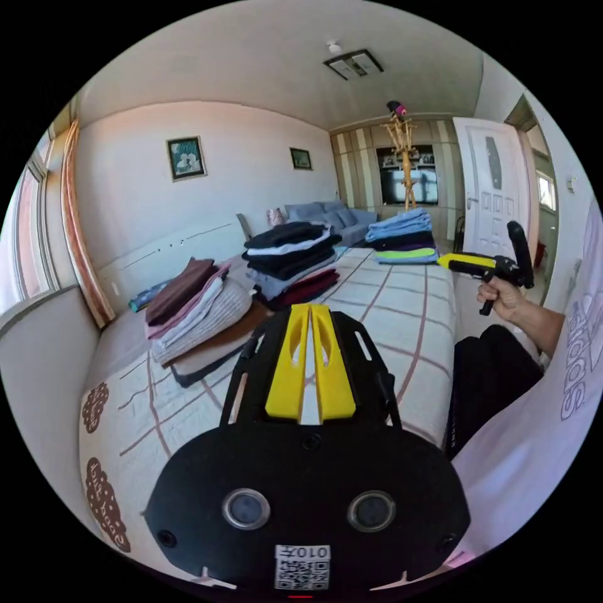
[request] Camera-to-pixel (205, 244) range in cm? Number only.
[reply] 230.3
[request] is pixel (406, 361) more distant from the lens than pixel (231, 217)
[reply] nope
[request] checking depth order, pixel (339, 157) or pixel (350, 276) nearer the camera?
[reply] pixel (350, 276)
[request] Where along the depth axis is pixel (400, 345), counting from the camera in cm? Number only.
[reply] 52.8
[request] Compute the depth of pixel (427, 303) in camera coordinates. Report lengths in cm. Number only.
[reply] 68.9
